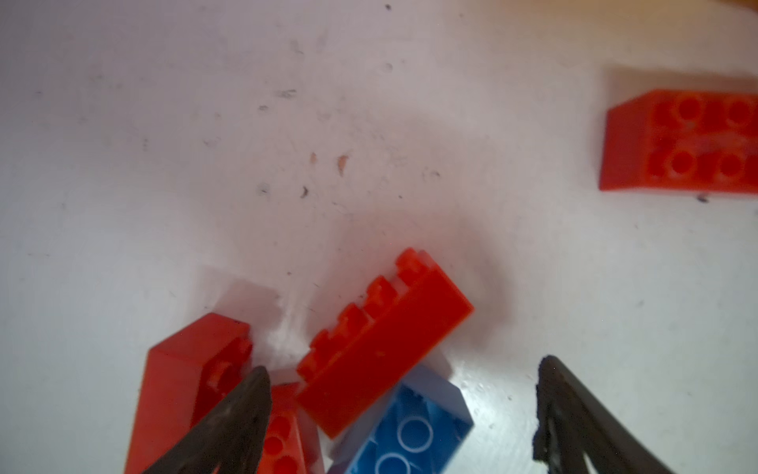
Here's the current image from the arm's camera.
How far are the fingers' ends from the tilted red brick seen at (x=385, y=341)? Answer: Approximately 1.8 cm
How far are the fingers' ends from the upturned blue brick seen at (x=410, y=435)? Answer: Approximately 2.6 cm
